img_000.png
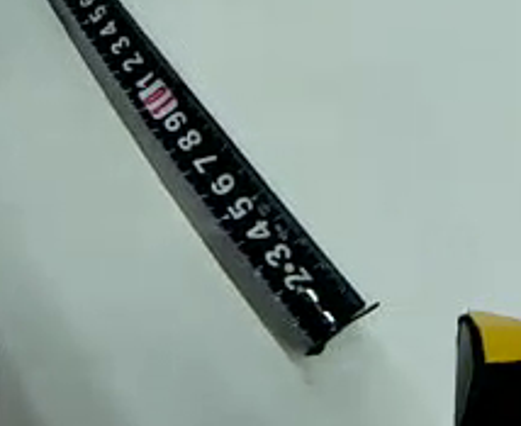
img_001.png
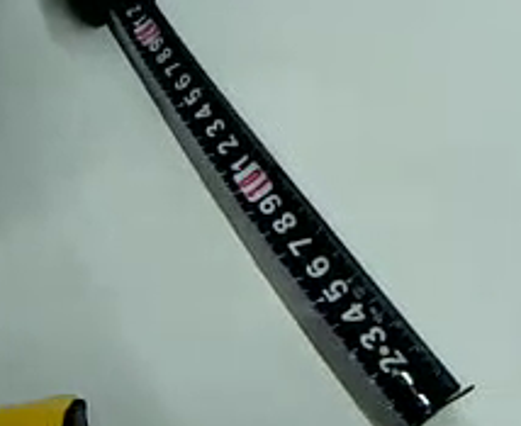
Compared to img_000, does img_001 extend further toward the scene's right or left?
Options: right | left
left
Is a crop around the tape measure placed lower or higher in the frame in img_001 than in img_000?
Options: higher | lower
lower
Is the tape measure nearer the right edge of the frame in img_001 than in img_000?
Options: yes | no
yes
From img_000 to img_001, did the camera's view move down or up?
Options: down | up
up
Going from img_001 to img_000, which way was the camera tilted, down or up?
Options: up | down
down
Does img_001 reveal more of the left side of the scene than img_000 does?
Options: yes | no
yes
